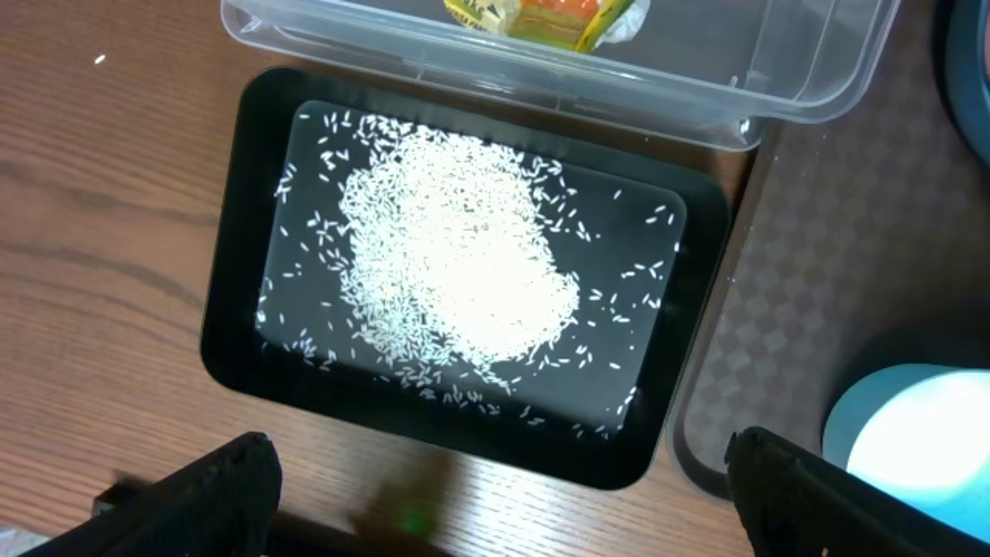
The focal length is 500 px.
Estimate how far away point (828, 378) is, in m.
0.310
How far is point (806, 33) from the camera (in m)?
0.236
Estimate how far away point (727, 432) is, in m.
0.318
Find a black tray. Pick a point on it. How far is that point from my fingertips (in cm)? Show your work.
Where the fingertips would meet: at (493, 456), depth ≈ 9.5 cm
Black tray: at (604, 461), depth ≈ 31.2 cm
Forward = object depth - fingertip depth = 31.2 - 9.5 = 21.7 cm
Right of the fingertips ≈ 6.7 cm
Down from the fingertips ≈ 8.0 cm
Total distance = √(forward² + right² + down²) = √(21.7² + 6.7² + 8.0²) = 24.1 cm
